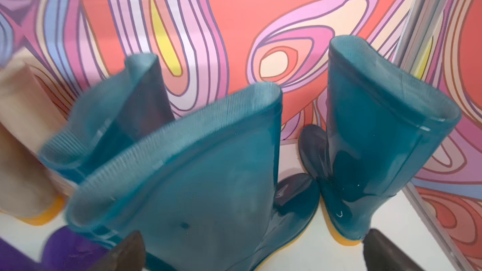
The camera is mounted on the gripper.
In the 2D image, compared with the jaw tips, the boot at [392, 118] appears higher.
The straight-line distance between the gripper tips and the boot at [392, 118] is 6.8 inches.
